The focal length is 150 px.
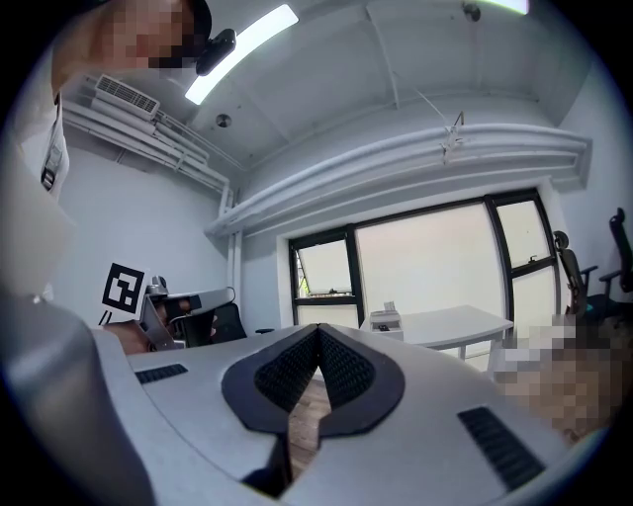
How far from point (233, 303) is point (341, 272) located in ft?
4.60

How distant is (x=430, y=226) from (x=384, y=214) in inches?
20.72

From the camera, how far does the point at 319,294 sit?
2.03 m

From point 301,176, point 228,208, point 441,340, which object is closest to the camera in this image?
point 441,340

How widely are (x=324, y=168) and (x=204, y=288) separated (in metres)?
2.19

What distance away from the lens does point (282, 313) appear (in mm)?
1704

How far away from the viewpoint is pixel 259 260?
1976 millimetres

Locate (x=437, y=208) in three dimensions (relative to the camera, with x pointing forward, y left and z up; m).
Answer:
(1.318, -1.262, 0.470)

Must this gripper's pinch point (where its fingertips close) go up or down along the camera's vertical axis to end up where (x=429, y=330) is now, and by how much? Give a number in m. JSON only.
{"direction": "down", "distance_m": 0.388}

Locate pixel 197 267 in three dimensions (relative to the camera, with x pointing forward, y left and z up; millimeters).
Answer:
(1775, 1742, -221)

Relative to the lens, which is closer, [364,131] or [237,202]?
[364,131]

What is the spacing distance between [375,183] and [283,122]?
5.109ft

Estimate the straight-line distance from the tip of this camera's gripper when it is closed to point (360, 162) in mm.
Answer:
1205

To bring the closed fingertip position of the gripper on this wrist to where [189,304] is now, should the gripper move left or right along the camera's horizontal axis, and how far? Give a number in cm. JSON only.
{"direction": "left", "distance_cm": 17.5}

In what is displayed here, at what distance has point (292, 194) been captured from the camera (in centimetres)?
142.0

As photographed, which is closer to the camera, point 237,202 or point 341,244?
point 341,244

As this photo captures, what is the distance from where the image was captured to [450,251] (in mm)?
1244

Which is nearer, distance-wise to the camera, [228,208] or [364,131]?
[364,131]

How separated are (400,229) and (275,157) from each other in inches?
80.78

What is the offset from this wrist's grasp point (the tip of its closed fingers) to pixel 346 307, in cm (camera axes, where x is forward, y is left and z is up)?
(154.4, -32.0, -59.5)

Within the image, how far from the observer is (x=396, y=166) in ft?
3.45

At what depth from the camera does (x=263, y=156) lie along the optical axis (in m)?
2.09

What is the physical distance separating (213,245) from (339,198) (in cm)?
200.9

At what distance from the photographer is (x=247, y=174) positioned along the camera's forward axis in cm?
232.2

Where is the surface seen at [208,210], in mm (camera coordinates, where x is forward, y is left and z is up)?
(2031, 1791, 675)

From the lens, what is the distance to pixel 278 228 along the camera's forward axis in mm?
1906

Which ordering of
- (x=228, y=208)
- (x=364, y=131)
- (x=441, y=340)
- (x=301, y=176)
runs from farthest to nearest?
(x=228, y=208) > (x=364, y=131) > (x=301, y=176) > (x=441, y=340)
